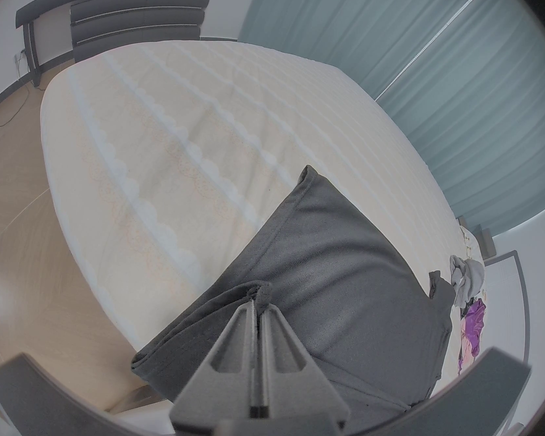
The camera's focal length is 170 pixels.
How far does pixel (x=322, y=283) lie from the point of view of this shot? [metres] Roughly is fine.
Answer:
That's 0.16 m.
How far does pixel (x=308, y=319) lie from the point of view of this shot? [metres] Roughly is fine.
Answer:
That's 0.14 m.
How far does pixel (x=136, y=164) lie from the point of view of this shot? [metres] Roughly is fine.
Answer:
That's 0.13 m.
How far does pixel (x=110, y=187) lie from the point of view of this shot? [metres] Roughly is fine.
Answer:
That's 0.11 m.
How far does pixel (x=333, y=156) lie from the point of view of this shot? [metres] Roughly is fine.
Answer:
That's 0.28 m.
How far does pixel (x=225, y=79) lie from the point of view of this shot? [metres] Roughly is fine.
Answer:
That's 0.25 m.
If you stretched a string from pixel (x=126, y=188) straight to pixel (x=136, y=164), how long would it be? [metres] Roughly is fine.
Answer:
I get 0.03 m.
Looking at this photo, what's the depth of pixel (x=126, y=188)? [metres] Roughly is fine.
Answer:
Looks like 0.12 m.
